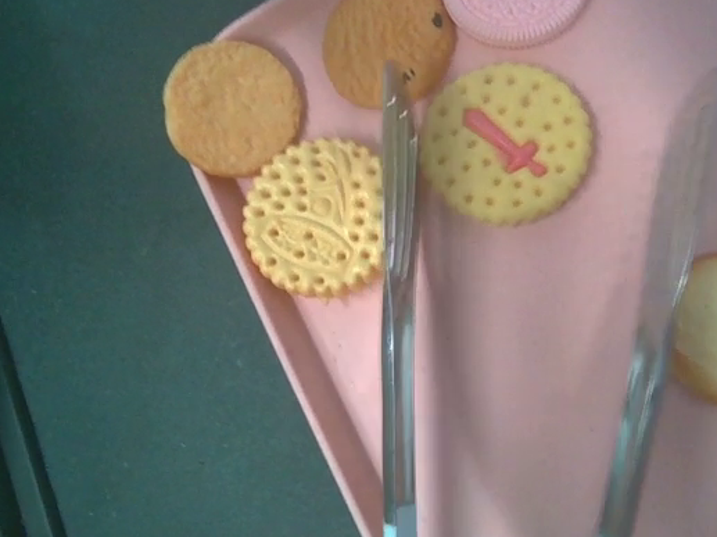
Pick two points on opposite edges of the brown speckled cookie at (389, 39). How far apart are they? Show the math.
Actual size ≈ 4.1 cm
Endpoints: (324, 54), (454, 26)
Size in pixels = sqrt((454 - 324)^2 + (54 - 26)^2) = 133 px
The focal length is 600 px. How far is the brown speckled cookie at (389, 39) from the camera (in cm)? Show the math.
Distance = focal length * actual size / size in pixels = 600 * 4.1 / 133 = 18.5 cm
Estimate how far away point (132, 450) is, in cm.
18.5
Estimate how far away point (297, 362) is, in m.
0.169
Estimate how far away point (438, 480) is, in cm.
16.3
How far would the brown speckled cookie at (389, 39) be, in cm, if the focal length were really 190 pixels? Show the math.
Distance = focal length * actual size / size in pixels = 190 * 4.1 / 133 = 5.9 cm
